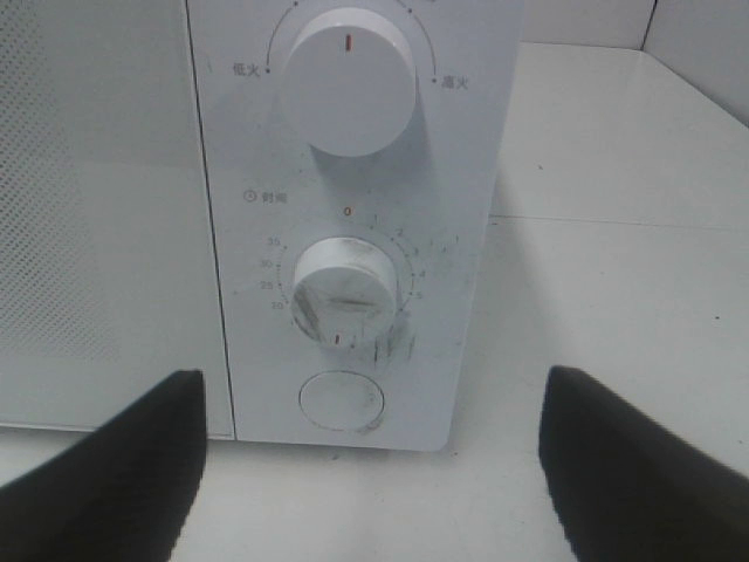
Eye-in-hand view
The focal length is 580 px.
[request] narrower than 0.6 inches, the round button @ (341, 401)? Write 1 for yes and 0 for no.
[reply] 0
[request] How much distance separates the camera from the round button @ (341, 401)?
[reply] approx. 0.246 meters
